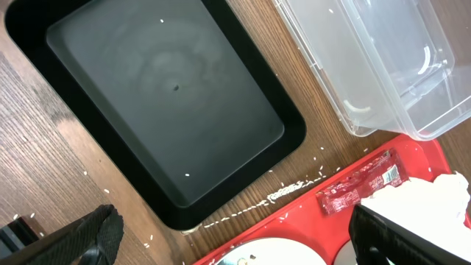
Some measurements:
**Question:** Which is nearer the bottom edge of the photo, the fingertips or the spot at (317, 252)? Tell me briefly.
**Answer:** The spot at (317, 252) is nearer the bottom of the photo than the fingertips.

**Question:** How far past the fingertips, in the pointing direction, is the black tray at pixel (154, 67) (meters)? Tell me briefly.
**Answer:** I'd say 0.209 meters.

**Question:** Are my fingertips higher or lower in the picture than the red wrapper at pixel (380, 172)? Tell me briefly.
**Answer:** In the picture, the fingertips appear lower than the red wrapper at pixel (380, 172).

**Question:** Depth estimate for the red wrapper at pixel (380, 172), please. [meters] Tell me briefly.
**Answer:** Around 0.318 meters.

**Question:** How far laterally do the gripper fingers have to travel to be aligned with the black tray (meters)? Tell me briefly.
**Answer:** From here, 0.094 meters to the left.

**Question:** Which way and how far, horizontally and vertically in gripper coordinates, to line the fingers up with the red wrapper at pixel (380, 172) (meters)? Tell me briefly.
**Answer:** Move 0.194 meters to the right and 0.116 meters down.

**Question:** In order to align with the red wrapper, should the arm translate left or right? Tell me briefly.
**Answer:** I'm going with right.

